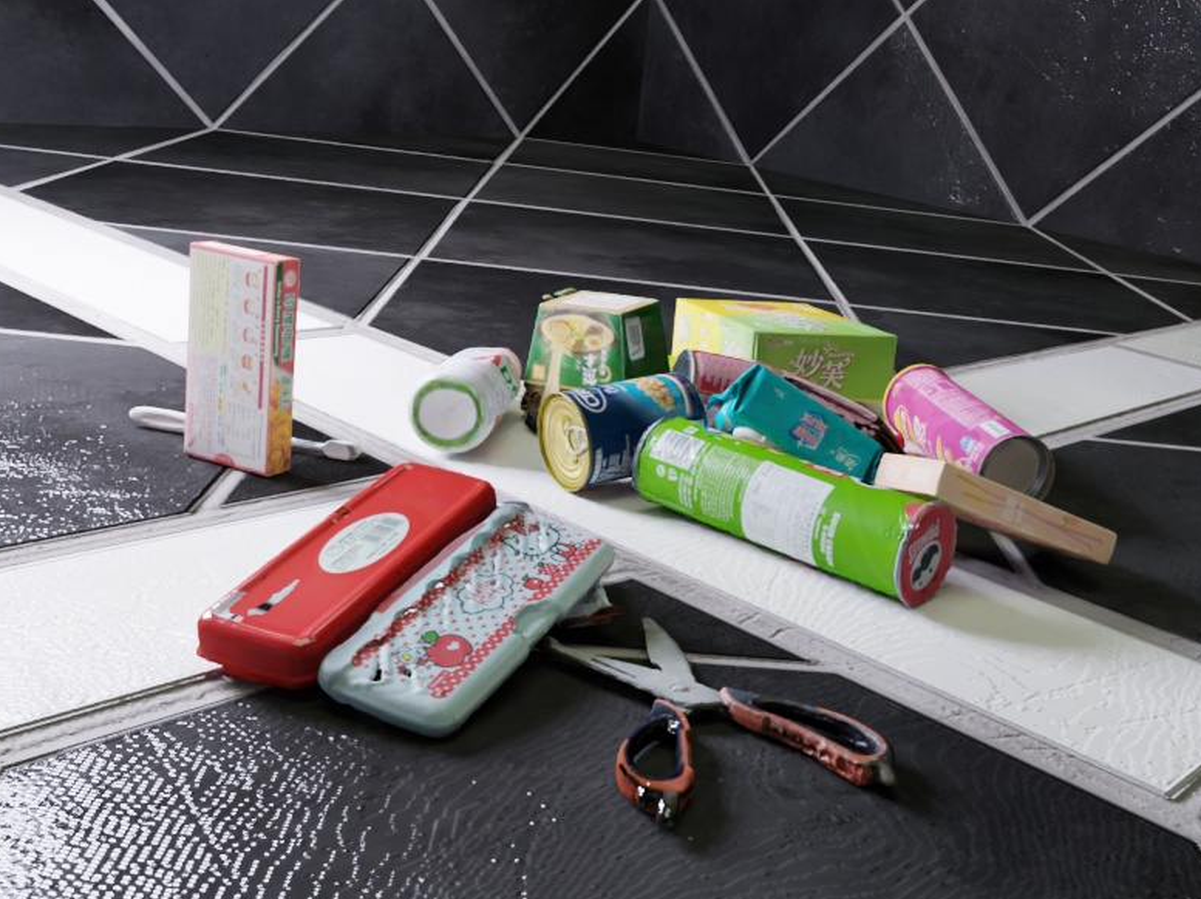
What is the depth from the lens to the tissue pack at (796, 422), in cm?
106.3
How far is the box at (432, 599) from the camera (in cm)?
78.5
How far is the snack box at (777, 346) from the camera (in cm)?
143.2
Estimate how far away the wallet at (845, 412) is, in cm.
114.7
